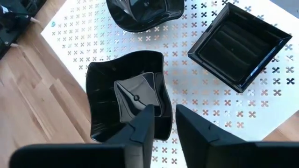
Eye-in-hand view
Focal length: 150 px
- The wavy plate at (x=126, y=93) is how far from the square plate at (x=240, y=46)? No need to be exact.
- Roughly 13 centimetres.
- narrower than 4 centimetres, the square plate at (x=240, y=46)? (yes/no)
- No
